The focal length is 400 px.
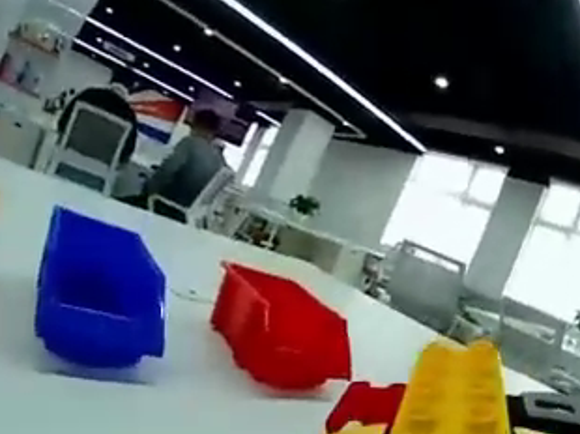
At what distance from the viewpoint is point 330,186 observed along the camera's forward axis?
6083 millimetres

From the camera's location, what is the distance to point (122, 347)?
0.288 metres

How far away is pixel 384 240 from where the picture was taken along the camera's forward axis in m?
5.335

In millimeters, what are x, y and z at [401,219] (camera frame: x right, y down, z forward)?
(1570, 38, 5427)

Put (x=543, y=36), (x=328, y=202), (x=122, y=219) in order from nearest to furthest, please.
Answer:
(x=122, y=219)
(x=543, y=36)
(x=328, y=202)

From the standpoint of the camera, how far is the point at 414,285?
221.2 centimetres

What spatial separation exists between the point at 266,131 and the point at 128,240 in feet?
18.532

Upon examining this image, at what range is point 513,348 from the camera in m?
1.808

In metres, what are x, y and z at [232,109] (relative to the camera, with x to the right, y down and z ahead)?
(-0.539, -0.910, 3.335)

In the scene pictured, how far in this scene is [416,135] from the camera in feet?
17.111

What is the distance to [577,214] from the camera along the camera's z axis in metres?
3.840

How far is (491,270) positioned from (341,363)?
185.94 inches

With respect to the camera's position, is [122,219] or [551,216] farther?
[551,216]

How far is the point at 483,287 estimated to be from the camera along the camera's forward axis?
4415 millimetres

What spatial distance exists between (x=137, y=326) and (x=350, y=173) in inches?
227.95

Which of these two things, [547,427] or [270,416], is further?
[270,416]

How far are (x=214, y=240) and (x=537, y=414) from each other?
3.305ft

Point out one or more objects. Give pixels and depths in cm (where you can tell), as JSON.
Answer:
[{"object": "red block", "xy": [367, 405]}, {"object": "yellow block", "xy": [451, 410], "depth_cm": 9.9}]
